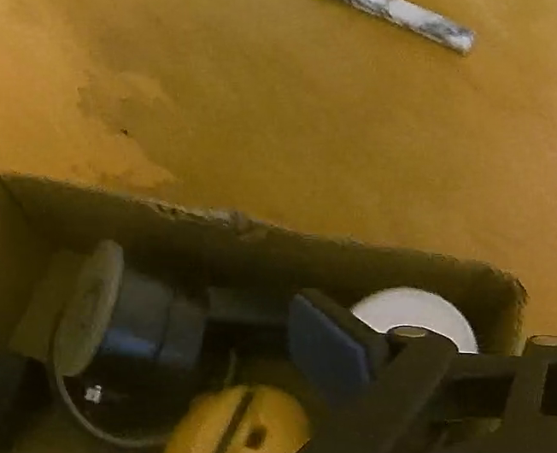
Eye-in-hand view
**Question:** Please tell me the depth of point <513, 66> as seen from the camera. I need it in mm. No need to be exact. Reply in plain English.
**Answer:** It's 358 millimeters away.

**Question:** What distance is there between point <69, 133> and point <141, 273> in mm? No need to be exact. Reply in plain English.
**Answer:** 169 millimeters

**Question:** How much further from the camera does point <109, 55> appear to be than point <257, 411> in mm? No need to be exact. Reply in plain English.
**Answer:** By about 160 millimeters.

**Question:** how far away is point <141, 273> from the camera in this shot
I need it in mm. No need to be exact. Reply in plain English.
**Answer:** 237 millimeters from the camera.

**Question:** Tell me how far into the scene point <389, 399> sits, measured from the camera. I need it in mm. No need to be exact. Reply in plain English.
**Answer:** The camera is 81 millimeters from point <389, 399>.

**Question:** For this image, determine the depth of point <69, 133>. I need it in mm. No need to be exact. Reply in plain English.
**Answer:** The depth is 370 millimeters.

